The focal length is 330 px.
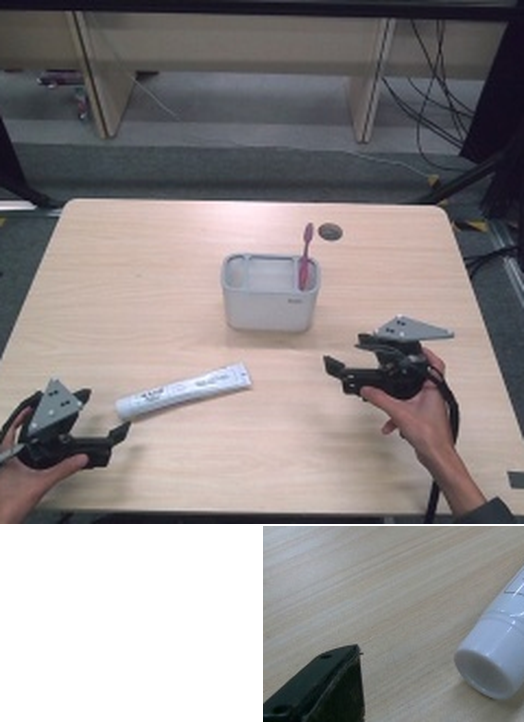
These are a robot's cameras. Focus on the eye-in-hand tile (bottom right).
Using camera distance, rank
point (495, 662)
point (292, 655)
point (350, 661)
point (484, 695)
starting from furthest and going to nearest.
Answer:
point (292, 655)
point (484, 695)
point (495, 662)
point (350, 661)

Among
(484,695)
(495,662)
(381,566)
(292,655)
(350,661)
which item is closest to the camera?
(350,661)

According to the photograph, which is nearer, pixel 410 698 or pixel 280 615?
pixel 410 698

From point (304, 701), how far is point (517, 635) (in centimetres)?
7.6

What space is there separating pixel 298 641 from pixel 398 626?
0.150 feet

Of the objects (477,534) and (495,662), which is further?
(477,534)

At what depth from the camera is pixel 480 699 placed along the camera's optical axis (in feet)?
0.43

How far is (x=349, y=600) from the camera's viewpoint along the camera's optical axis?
175 millimetres

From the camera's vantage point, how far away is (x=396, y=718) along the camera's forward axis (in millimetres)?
132

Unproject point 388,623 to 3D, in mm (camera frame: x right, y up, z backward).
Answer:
(-2, 0, -162)

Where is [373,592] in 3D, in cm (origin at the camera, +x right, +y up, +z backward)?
(-0.9, 1.6, -17.6)

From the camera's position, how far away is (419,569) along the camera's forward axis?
0.18 m

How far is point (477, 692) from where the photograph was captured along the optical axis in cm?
13.2

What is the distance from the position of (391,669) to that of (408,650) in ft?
0.04

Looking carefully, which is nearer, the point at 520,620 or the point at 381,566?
the point at 520,620

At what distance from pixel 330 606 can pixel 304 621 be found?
0.01m

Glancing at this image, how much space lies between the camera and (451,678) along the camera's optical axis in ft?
0.45

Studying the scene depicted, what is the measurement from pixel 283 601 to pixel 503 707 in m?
0.12

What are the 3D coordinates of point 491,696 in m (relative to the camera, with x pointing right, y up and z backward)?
(0.038, -0.029, -0.125)

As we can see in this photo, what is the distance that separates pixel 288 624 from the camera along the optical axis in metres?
0.17

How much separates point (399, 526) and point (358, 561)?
36mm

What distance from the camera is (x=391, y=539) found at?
7.88 inches

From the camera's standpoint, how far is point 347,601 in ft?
0.57
